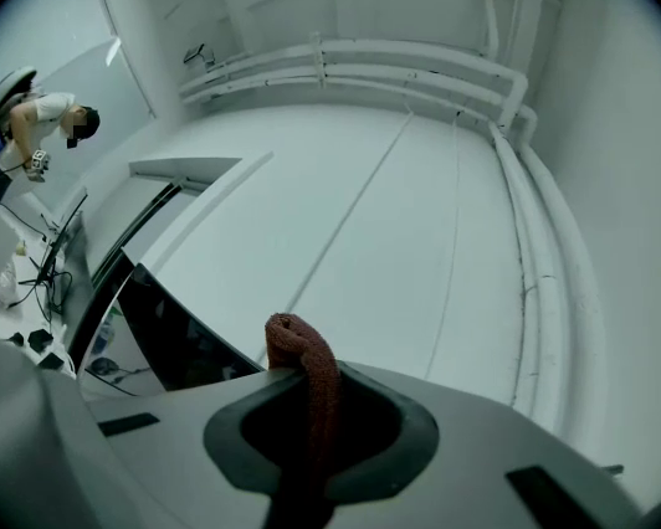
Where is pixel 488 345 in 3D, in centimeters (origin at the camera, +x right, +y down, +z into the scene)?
(33.3, 16.9, 30.5)

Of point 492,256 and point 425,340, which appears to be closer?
point 425,340

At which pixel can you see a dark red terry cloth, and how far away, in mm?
[323, 381], 84 mm

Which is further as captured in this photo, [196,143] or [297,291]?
[196,143]

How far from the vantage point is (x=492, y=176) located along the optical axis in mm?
619

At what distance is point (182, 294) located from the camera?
1.389 feet

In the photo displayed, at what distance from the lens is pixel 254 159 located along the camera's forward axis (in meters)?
0.721

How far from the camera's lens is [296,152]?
2.526 ft

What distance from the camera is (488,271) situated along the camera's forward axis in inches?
15.57

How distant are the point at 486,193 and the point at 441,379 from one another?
669 mm

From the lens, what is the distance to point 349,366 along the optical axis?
0.093 metres

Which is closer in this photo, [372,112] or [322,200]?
[322,200]

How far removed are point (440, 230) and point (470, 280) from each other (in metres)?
0.160

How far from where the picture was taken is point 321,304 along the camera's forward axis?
388 millimetres

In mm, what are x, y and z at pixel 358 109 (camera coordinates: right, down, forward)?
(197, -1098, 1112)

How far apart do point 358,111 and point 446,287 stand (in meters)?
1.323

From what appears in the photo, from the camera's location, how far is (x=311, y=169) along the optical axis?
2.209 feet

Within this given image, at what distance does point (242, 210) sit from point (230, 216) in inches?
1.80
